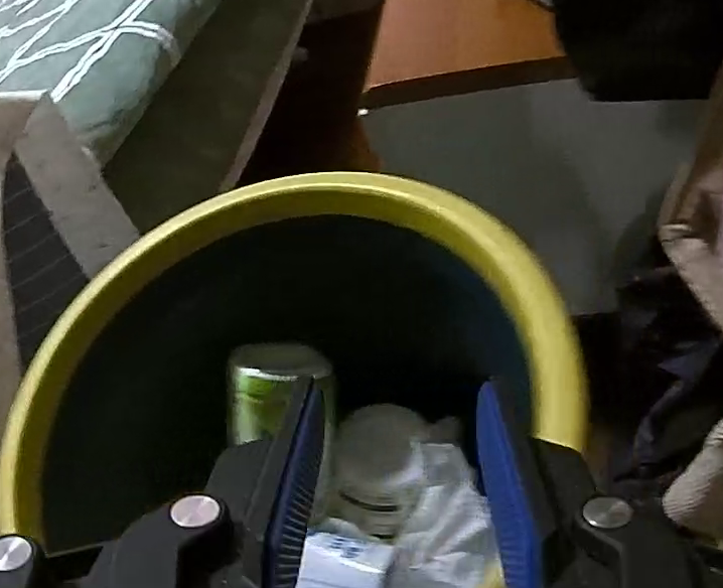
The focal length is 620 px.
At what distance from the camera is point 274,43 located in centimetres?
135.6

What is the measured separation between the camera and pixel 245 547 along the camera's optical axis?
77 mm

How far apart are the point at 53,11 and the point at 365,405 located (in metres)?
1.365

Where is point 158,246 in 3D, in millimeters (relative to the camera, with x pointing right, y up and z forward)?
(-98, 22, 288)

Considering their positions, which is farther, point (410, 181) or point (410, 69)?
point (410, 69)

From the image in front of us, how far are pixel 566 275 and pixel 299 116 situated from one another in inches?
48.50

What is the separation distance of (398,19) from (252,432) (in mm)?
502

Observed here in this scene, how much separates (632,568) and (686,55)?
11.73 inches

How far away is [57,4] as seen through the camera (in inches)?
49.83

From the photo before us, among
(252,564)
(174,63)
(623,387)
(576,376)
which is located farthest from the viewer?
(174,63)

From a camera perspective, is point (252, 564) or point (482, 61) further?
point (482, 61)

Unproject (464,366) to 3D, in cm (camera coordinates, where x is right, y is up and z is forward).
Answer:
(4.9, -3.6, 29.5)

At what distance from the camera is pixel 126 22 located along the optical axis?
0.926 meters

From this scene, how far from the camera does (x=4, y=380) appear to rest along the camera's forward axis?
293mm

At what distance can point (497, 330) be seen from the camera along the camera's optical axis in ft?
0.782

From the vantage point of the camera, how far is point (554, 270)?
695 mm

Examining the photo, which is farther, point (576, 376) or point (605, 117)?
point (605, 117)

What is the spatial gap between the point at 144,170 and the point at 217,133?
0.239m

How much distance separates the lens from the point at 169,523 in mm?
76

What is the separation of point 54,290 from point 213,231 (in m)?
0.365

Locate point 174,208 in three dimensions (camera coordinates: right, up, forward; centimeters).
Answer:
(-30.8, 13.6, 98.1)

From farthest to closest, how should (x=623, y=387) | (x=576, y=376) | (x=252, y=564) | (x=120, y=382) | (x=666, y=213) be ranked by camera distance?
(x=623, y=387) > (x=120, y=382) > (x=666, y=213) > (x=576, y=376) > (x=252, y=564)

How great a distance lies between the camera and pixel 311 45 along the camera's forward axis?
201.1 cm
